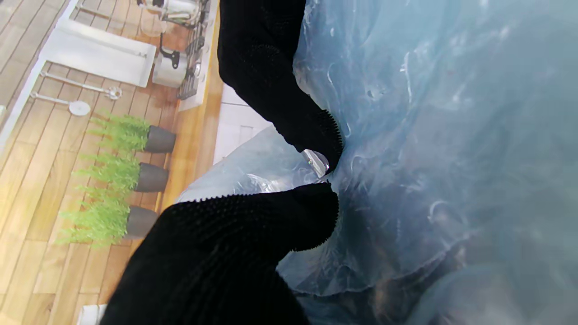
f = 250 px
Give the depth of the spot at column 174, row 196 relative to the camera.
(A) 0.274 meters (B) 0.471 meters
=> (B)
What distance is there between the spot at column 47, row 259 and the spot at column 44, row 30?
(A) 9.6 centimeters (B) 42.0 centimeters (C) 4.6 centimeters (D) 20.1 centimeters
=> (B)
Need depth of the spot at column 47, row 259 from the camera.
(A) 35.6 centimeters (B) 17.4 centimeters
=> (A)
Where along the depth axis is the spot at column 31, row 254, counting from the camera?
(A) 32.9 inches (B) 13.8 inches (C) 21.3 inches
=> (B)
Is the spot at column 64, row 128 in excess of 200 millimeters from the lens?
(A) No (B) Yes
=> (B)
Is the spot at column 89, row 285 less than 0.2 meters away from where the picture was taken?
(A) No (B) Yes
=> (A)
